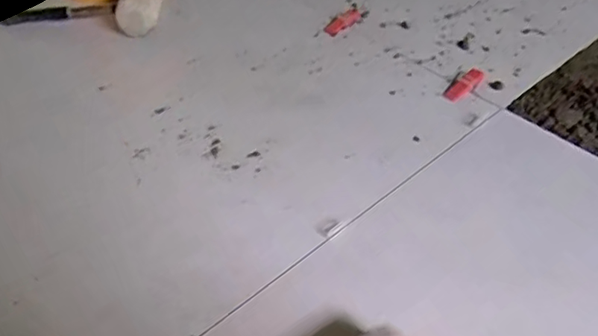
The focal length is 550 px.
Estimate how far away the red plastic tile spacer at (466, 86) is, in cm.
85.6
